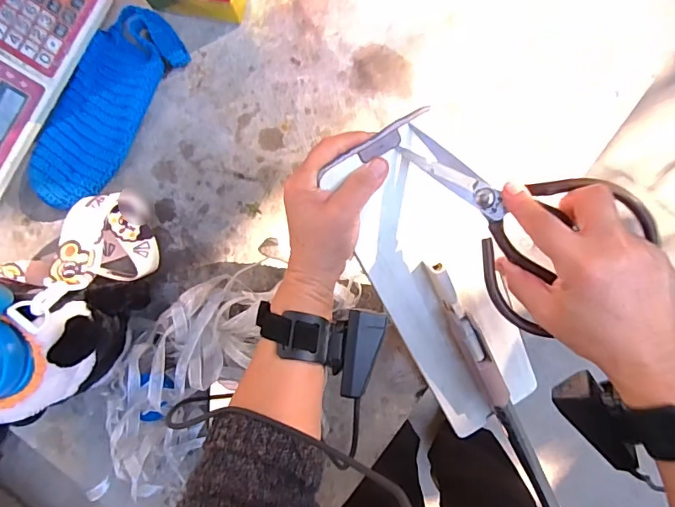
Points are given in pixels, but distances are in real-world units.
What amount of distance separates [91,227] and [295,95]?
0.25m

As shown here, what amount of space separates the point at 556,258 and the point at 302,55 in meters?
0.36

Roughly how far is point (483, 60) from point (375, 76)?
0.376 ft

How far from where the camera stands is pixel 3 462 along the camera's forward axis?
4.243ft

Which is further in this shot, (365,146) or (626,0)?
(626,0)

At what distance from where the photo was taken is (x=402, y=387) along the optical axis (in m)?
0.50

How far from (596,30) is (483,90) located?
122 mm

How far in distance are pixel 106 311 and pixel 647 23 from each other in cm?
61.5

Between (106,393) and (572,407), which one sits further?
(106,393)

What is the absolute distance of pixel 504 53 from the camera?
0.51 meters

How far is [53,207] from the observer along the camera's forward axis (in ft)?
1.74

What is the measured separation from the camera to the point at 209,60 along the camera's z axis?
0.54 m

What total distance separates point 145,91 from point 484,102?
367 mm

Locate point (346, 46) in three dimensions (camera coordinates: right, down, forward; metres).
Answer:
(0.009, -0.222, 0.526)

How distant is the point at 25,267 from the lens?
0.52m

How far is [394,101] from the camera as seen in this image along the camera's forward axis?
1.703 ft

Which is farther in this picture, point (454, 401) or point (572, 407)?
point (454, 401)

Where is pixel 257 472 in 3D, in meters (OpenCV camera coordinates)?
(-0.055, 0.149, 0.315)

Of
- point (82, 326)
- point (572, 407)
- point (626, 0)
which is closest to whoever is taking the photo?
point (572, 407)

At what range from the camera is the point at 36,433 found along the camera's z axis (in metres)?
0.53

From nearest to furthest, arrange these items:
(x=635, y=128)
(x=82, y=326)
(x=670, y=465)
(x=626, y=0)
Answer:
(x=670, y=465) < (x=82, y=326) < (x=626, y=0) < (x=635, y=128)

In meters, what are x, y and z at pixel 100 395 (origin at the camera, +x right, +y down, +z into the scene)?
(-0.262, 0.158, 0.513)

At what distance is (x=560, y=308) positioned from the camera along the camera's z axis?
31.7 cm
